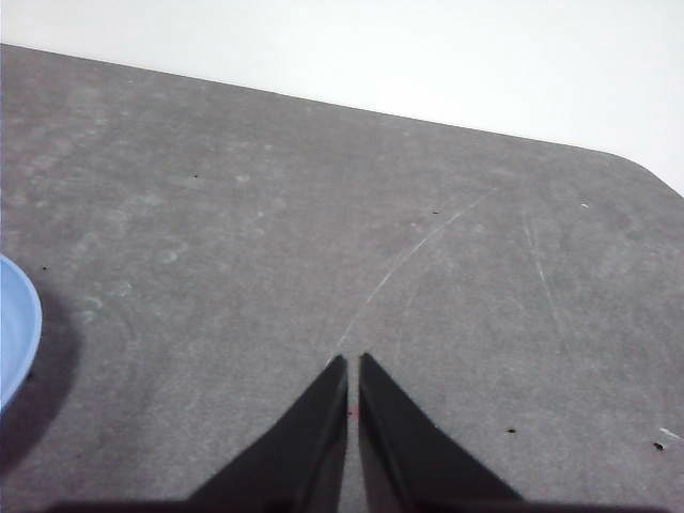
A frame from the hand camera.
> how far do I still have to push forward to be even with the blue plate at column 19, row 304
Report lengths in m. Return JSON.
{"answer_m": 0.120}
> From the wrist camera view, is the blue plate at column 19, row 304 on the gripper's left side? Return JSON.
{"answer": true}
